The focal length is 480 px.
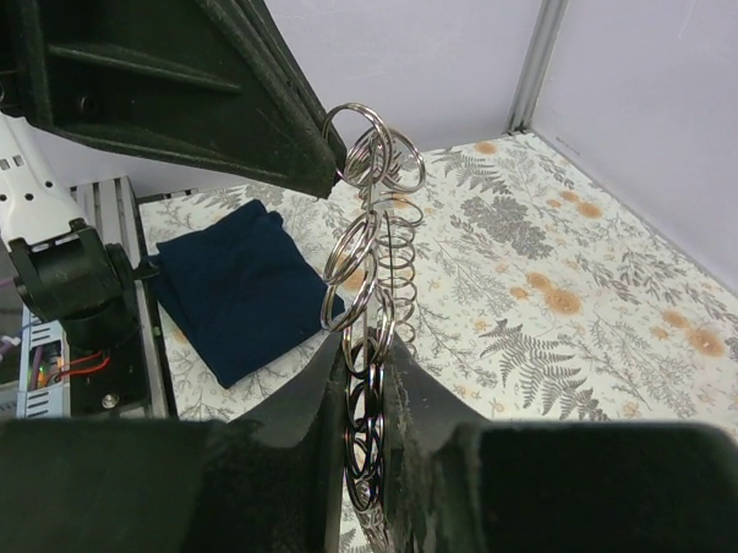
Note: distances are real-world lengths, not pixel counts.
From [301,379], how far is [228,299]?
458 millimetres

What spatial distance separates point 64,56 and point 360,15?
2.183 feet

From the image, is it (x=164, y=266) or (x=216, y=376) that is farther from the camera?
(x=164, y=266)

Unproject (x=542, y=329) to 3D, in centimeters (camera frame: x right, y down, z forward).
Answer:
(20.7, 6.4, 57.1)

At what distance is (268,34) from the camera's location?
0.430 feet

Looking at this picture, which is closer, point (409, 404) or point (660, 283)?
point (409, 404)

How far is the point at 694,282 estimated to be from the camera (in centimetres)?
64.9

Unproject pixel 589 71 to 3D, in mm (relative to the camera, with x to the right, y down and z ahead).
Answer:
(365, -340, 788)

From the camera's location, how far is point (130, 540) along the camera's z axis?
0.096ft

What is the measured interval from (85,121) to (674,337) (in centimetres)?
64.3

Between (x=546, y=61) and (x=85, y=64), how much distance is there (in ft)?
2.941

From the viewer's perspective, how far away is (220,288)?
54.5 cm

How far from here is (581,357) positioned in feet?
1.790

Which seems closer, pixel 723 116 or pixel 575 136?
pixel 723 116

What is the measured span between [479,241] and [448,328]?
0.169m

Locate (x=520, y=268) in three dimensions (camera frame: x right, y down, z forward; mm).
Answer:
(204, -11, 644)

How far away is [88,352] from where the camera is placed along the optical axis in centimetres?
48.9

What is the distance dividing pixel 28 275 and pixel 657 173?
0.808 m

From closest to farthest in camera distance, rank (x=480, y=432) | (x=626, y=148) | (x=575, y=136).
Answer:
(x=480, y=432)
(x=626, y=148)
(x=575, y=136)

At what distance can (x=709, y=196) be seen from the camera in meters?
0.660

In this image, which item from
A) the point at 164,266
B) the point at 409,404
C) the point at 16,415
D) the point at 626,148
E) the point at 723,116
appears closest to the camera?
the point at 409,404

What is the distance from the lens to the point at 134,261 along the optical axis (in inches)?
23.54

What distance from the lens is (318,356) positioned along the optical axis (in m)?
0.116
